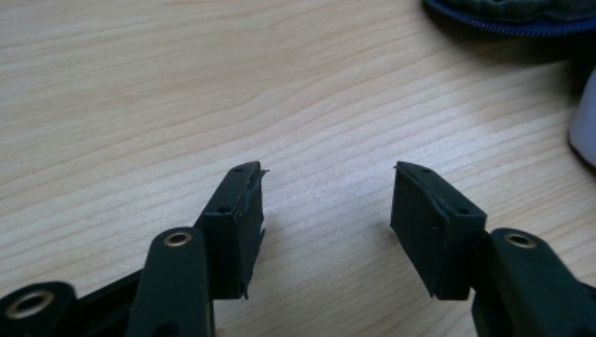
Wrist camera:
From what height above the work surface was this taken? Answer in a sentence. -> It's 10.9 cm up.
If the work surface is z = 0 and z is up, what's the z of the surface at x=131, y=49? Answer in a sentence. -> Its height is 0.0 cm.
